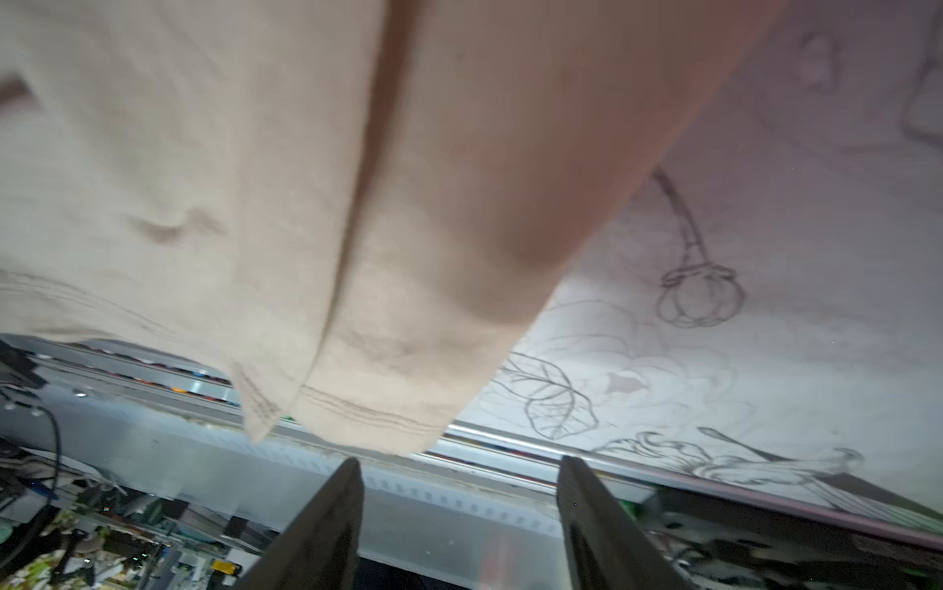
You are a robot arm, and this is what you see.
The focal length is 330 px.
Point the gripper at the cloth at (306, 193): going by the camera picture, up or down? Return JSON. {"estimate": "up"}
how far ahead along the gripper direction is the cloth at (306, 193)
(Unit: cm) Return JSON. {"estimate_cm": 1.6}
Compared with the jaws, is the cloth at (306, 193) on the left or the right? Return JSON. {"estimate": "left"}
